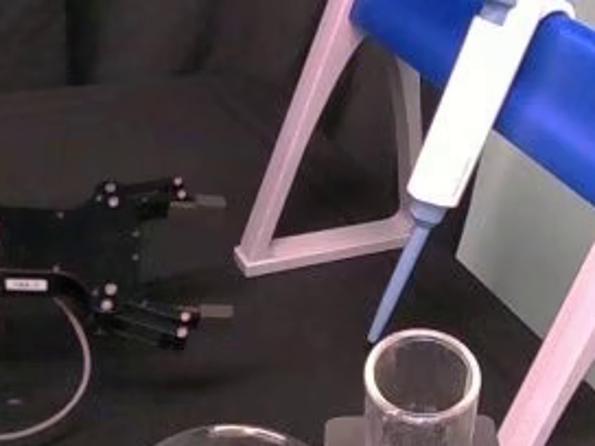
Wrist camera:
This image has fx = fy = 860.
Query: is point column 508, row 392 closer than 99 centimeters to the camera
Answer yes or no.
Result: yes
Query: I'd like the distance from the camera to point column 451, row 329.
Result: 63.4 centimeters
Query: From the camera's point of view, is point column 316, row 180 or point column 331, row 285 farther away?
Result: point column 316, row 180
